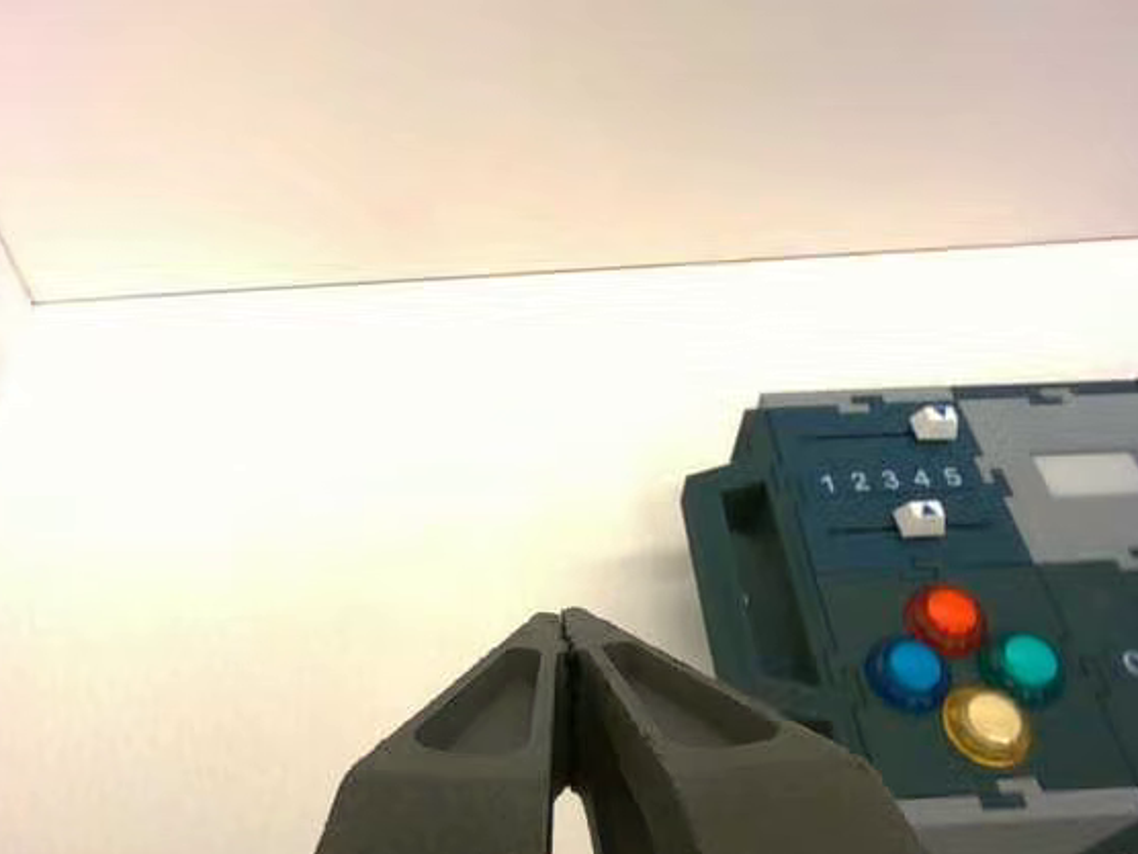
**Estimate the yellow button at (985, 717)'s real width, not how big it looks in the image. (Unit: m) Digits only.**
0.030

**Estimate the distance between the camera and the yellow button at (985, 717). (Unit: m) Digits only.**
0.337

